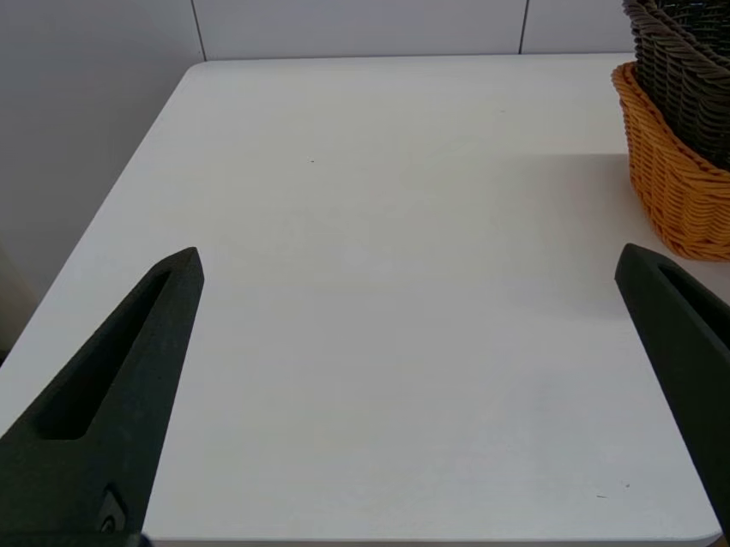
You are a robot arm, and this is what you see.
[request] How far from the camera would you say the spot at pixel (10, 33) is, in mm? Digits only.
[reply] 685
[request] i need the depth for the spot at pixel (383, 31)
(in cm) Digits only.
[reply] 67.3
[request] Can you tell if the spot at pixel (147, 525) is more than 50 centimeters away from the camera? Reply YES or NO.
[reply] NO.
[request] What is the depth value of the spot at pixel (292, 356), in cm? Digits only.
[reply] 35.2
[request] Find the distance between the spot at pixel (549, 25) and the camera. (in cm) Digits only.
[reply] 66.9
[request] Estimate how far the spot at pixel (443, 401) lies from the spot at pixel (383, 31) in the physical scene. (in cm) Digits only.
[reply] 50.9
